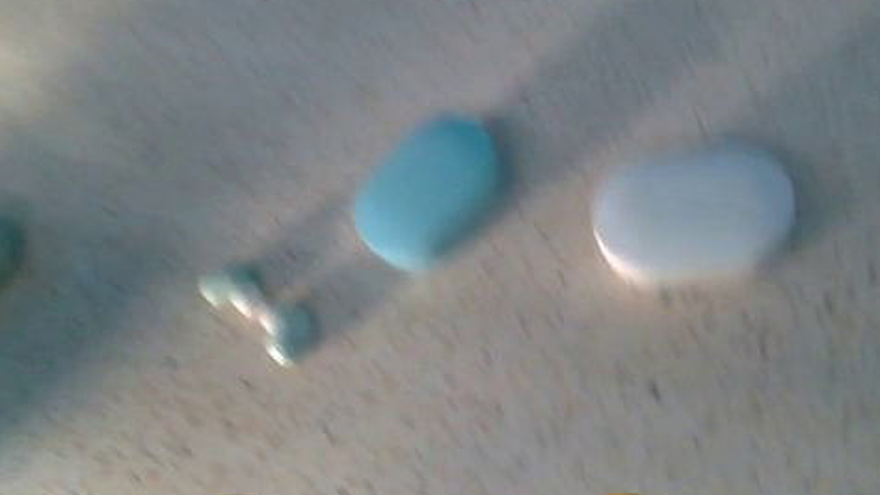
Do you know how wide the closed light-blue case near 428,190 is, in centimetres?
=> It's about 5.9 centimetres across.
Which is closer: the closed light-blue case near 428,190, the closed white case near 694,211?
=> The closed white case is nearer.
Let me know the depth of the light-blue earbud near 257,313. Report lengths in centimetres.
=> 29.1 centimetres from the camera.
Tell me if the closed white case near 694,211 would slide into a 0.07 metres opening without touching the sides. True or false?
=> True
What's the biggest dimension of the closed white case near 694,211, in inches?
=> Approximately 2.3 inches.
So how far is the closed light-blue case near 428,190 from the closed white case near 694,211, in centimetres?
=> Roughly 8.9 centimetres.
